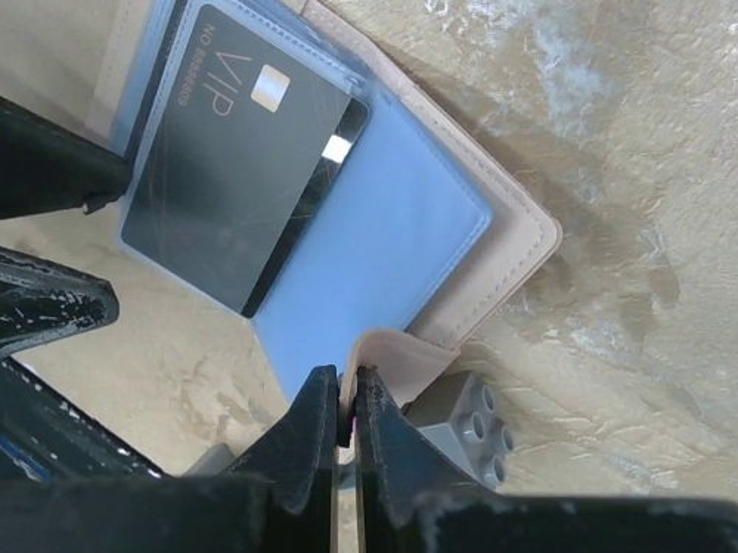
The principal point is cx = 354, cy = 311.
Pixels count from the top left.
Give the black VIP card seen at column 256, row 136's coordinates in the camera frame, in cm, with axes x right, y down, z forward.
Answer:
-2.8, -5.1, 16.8
Report the vector from the camera to the wallet as three numbers in cm, with axes x right, y down, z forward.
Answer:
1.8, -2.0, 15.2
